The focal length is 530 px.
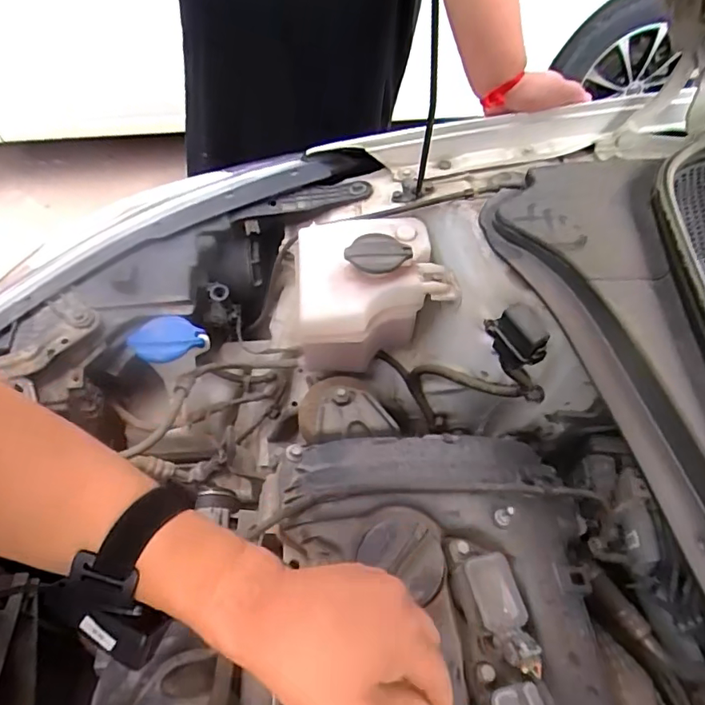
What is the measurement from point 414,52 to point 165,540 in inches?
40.22

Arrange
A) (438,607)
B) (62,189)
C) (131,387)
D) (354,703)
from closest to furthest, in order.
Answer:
(354,703) → (438,607) → (131,387) → (62,189)

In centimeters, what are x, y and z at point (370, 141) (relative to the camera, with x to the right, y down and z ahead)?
(2.2, -26.4, 66.7)

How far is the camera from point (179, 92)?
1348mm

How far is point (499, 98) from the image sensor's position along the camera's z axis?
2.074 feet

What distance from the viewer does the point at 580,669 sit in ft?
1.304

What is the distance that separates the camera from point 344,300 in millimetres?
564

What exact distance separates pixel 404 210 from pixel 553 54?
121.3cm

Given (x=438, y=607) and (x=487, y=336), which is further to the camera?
(x=487, y=336)

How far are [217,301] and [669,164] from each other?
0.533 m

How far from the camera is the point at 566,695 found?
380mm

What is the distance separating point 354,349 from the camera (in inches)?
24.87

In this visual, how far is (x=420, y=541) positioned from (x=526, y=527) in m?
0.099

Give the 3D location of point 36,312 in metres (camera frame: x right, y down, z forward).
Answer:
(-0.364, -0.046, 0.616)

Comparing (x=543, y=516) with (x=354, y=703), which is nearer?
(x=354, y=703)

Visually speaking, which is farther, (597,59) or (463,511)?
(597,59)

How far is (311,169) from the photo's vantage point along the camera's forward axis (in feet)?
2.241

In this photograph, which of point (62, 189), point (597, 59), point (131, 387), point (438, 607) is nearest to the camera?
point (438, 607)

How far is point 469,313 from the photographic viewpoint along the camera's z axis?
585 millimetres

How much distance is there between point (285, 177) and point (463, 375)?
1.093 ft

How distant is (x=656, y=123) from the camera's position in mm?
637

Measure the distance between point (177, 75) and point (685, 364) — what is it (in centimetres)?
129.2

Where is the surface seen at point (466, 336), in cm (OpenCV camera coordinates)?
(12.7, -1.8, 59.8)
